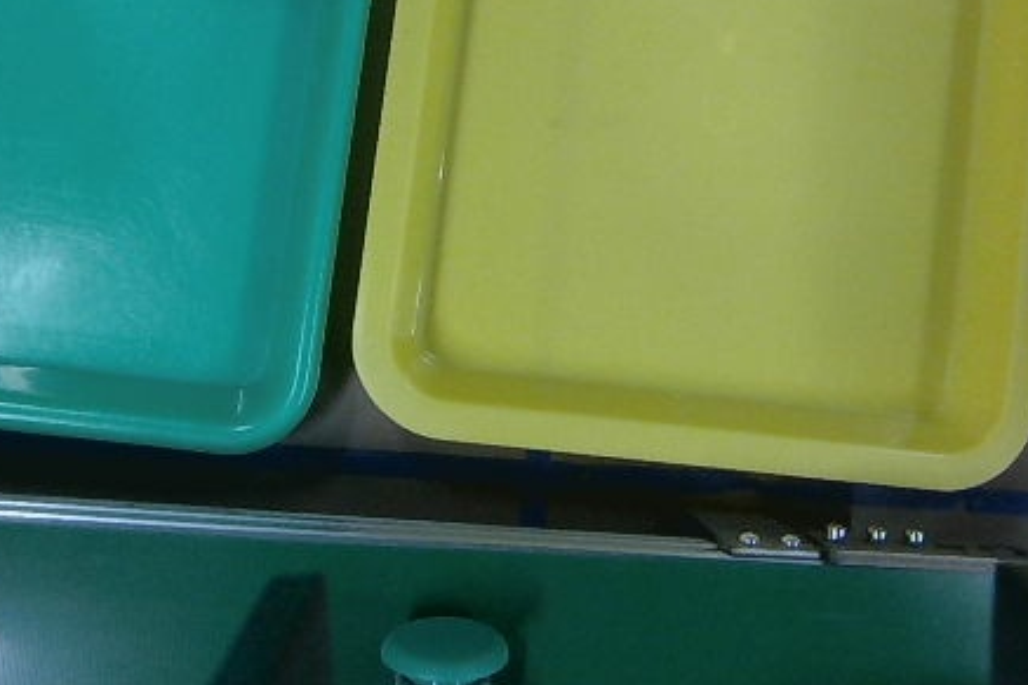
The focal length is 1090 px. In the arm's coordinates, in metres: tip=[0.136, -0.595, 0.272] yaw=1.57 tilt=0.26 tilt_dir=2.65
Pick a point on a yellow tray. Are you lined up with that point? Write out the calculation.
Yellow tray: pixel (716, 184)
Going straight down, the gripper lands at: (528, 434)
Error right in the picture ≈ 0.080 m
Error up in the picture ≈ 0.095 m
Picture right, in the arm's axes = (cos(yaw), sin(yaw)) = (cos(1.57), sin(1.57)) = (0.001, 1.000)
Picture up, in the arm's axes = (-sin(yaw), cos(yaw)) = (-1.000, 0.001)
Move = error right × picture right + error up × picture up = 0.080 × (0.001, 1.000) + 0.095 × (-1.000, 0.001) = (-0.095, 0.080) m
Goal = tip + move = (0.136, -0.595) + (-0.095, 0.080) = (0.041, -0.515) m
Distance to move = √((-0.095)² + 0.080²) = 0.124 m
Lined up (within 0.02 m)? 0.124 ≥ 0.02, so no
